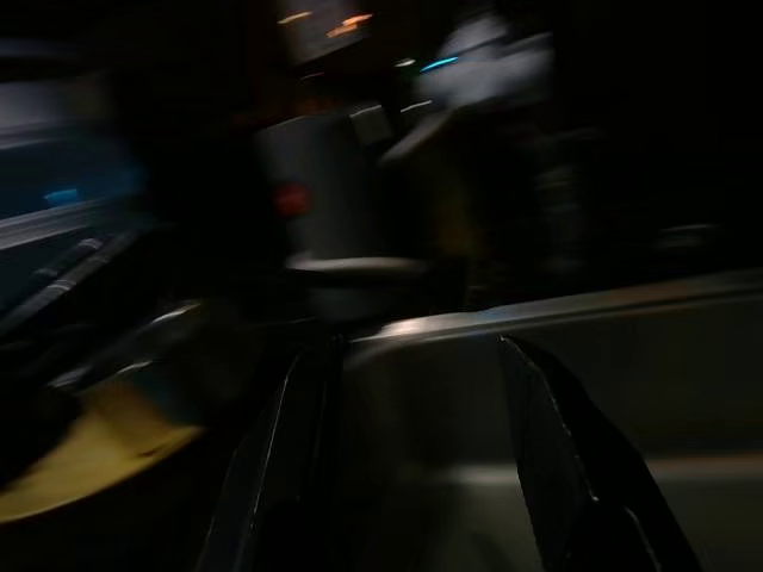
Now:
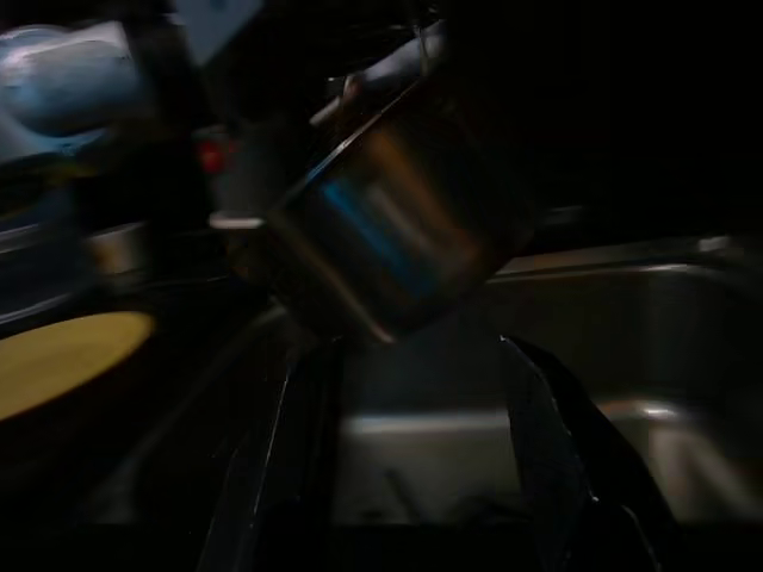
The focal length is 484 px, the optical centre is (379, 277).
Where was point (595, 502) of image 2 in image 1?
on the gripper
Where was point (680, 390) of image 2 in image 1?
out of view
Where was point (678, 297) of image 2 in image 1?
out of view
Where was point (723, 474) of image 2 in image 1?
out of view
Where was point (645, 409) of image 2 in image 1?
out of view
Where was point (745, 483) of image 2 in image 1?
out of view
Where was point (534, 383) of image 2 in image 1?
on the gripper
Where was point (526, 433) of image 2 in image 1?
on the gripper
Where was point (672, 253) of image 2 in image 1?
out of view
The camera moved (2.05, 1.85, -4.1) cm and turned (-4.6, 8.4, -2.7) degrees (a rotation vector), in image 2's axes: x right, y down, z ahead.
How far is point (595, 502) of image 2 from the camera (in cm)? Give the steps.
Match in image 1: it moves with the camera, so can't triangulate
Depth ≈ 6.5 cm
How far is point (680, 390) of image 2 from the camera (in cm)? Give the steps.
Match in image 1: out of view, so can't triangulate
Depth ≈ 48.5 cm
